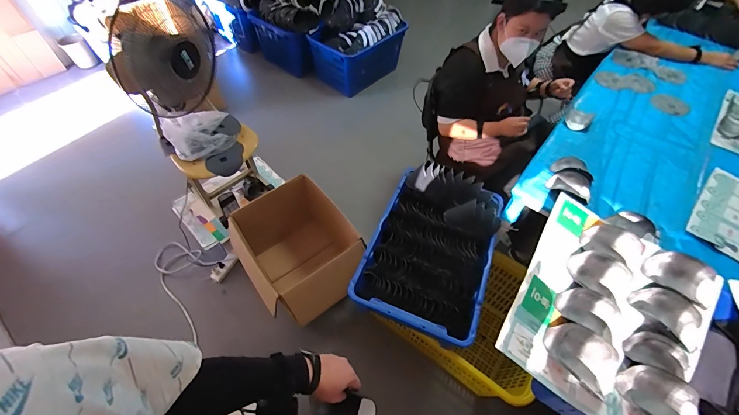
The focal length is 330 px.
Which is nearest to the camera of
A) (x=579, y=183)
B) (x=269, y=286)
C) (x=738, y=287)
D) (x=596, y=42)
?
(x=738, y=287)

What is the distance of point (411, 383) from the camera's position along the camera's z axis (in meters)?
1.55

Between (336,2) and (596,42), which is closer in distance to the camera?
(596,42)

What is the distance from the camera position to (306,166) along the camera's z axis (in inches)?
87.93

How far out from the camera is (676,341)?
0.70m

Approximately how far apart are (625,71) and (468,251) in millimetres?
1291

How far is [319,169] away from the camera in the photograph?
2234mm

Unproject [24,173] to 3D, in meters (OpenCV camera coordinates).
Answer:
(-2.175, -0.211, 2.001)

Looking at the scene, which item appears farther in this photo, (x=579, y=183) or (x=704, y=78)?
(x=704, y=78)

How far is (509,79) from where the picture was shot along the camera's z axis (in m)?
1.44

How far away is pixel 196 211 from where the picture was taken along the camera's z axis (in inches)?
65.95

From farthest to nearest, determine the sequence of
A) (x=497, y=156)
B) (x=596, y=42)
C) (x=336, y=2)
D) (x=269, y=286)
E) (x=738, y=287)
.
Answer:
(x=336, y=2), (x=596, y=42), (x=269, y=286), (x=497, y=156), (x=738, y=287)

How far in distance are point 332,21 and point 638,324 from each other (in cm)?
267.1

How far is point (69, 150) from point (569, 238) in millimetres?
2851

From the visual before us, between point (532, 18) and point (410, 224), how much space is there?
0.88 metres

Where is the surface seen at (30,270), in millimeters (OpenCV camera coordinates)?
(-1926, 360, 1808)

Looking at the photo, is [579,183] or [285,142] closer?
[579,183]

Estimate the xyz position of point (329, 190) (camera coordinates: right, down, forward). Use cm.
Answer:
(-27.5, -11.7, 220.2)

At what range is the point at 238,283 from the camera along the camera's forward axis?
169.9 cm

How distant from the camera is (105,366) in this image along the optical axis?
10.56 inches

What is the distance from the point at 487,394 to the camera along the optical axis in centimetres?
136.0

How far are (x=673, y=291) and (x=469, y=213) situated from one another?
2.068ft

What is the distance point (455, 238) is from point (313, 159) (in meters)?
1.27
